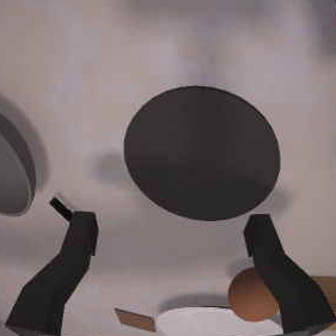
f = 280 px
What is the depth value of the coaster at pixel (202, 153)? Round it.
0.15 m, roughly.
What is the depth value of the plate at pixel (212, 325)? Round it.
0.28 m, roughly.
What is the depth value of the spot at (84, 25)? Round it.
0.12 m, roughly.
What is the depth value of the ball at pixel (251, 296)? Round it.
0.17 m, roughly.
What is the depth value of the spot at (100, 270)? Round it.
0.27 m, roughly.
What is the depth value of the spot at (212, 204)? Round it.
0.17 m, roughly.
